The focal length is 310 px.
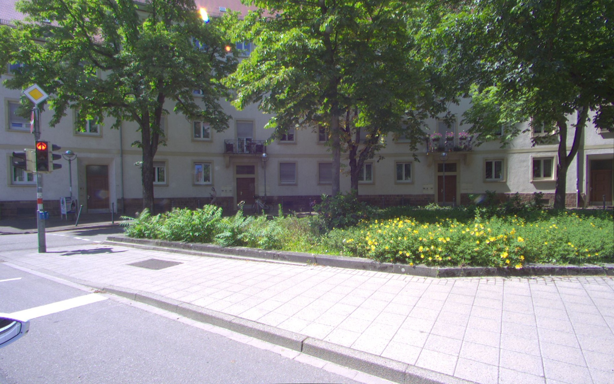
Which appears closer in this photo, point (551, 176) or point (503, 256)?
point (503, 256)

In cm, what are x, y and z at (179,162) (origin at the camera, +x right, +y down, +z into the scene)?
(-891, -239, 2195)

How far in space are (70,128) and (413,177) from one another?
76.6 feet

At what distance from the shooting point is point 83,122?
16.0 meters

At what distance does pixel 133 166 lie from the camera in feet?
68.3

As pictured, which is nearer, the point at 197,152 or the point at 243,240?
the point at 243,240

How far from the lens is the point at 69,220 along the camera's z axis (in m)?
17.0

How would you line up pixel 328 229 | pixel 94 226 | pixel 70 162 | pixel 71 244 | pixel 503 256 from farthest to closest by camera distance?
pixel 70 162 > pixel 94 226 > pixel 71 244 > pixel 328 229 > pixel 503 256

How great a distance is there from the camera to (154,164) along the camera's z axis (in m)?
21.5

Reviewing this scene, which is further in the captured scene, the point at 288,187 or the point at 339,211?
the point at 288,187

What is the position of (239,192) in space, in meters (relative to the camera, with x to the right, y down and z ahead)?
(-5.11, -0.39, 23.51)

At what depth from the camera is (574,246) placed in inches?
194

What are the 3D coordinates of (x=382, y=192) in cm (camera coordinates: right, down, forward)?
(581, -39, 2432)

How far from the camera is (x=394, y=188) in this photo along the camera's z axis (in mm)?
24239

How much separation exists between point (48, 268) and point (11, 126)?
16.4 m

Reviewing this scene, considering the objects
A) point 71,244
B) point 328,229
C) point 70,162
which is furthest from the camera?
point 70,162

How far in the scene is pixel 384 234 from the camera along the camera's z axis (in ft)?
18.8

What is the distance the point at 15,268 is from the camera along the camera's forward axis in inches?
272

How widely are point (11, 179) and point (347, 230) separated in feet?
67.6

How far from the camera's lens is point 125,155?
67.6 feet

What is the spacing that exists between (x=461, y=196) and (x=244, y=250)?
20945 millimetres

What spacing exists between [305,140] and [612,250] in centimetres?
2049

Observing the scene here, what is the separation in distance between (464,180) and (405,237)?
20.6m
